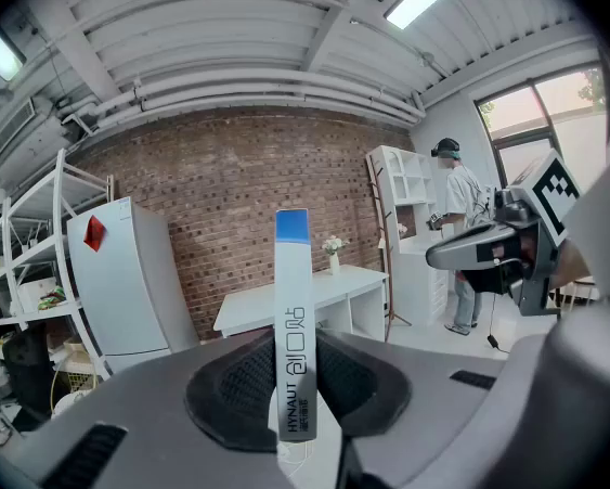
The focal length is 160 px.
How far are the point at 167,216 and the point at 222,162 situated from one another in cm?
68.8

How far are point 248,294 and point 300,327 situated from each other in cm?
130.3

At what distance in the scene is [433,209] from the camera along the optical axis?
2.037 meters

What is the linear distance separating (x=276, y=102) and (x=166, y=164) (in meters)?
1.298

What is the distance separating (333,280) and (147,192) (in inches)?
70.50

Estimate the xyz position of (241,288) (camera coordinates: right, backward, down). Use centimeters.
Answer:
(-57.3, -137.5, 39.9)

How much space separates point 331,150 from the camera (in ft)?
5.652

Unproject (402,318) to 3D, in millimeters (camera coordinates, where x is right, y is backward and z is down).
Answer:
(1138, -1652, 842)

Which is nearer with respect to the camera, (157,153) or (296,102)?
(157,153)

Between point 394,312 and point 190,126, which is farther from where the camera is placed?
point 394,312

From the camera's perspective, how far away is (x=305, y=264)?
0.358 ft

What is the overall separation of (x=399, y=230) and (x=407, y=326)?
1050 millimetres

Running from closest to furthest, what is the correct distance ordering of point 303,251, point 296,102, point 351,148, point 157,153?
point 303,251
point 157,153
point 296,102
point 351,148

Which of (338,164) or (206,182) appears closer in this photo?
(206,182)

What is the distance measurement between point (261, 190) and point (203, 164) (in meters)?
0.593

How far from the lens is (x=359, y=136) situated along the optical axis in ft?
6.213

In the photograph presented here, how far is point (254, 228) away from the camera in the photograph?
1.419 meters

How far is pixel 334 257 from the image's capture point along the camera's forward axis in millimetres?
1372

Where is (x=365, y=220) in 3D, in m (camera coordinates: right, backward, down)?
(0.720, -1.887, -0.285)

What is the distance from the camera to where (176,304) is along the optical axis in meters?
0.960

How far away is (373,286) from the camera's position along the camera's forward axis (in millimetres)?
1135

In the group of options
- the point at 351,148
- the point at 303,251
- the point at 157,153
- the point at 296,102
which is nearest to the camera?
the point at 303,251

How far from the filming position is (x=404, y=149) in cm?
225.6
